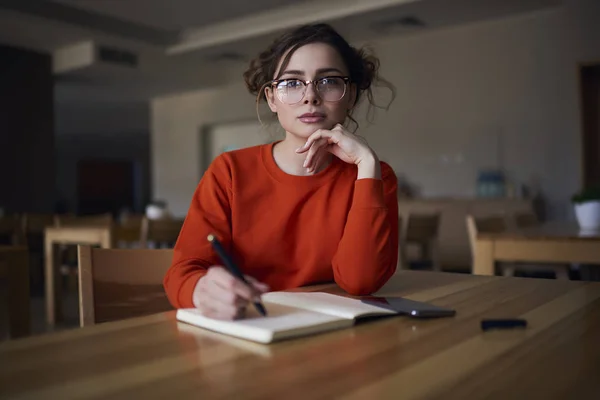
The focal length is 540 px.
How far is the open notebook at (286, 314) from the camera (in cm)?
72.3
